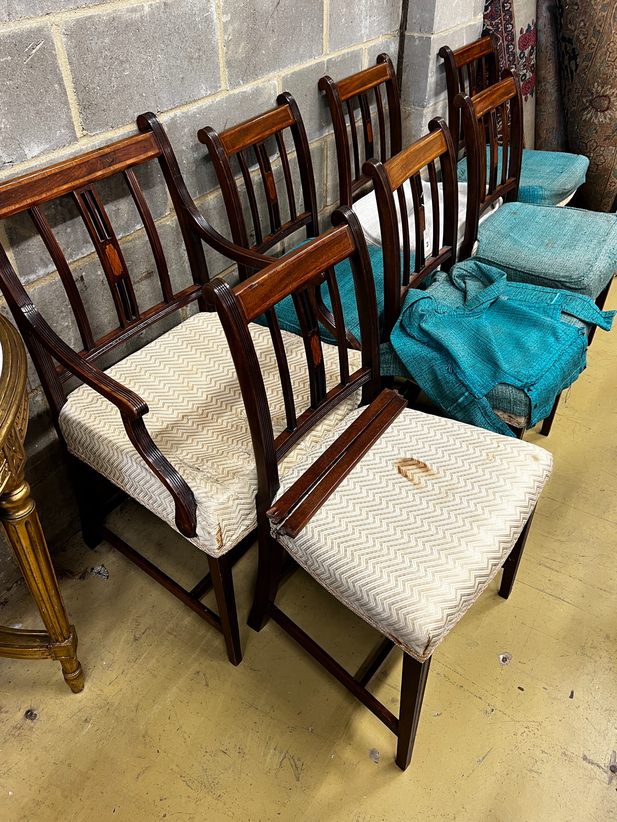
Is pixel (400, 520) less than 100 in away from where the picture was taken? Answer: yep
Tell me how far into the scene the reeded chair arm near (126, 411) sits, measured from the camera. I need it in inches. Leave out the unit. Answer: 46
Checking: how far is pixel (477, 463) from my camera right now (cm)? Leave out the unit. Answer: 128
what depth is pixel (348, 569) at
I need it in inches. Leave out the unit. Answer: 46
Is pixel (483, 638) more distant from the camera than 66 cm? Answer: yep
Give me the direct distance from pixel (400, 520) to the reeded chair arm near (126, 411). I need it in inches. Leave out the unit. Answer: 16
